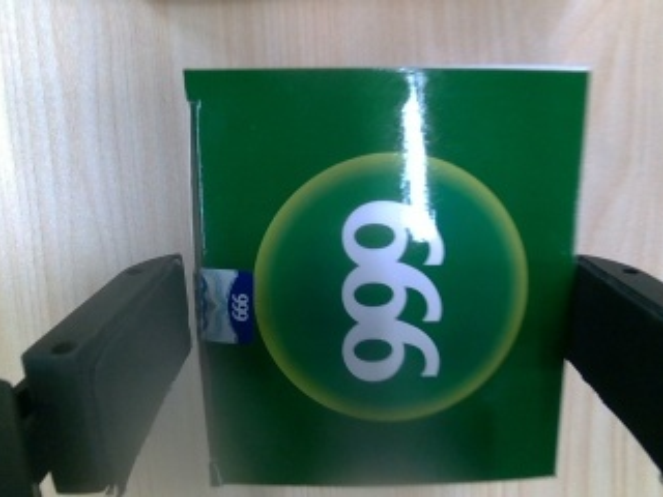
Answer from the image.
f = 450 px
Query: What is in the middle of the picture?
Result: It is a green box with a round emblem and white numerals on it.
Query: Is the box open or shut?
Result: The box is shut.
Query: Estimate depth: pixel (x=77, y=131). Round it.
Result: Approximately 15 centimeters
Query: Please determine how far apart pixel (x=233, y=133) and the green box at (x=384, y=280) are. Round it.
Result: Approximately 4 centimeters
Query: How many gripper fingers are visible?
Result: There are two gripper fingers visible.
